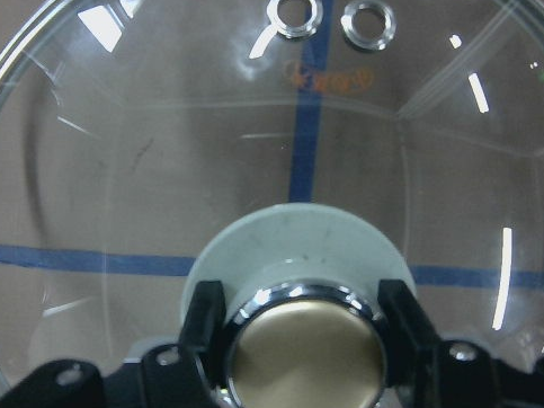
Can the camera see the brass-coloured knob right now? Reply YES or NO. -> YES.
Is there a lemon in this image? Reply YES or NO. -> NO.
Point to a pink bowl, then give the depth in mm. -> I don't see the pink bowl anywhere in the frame.
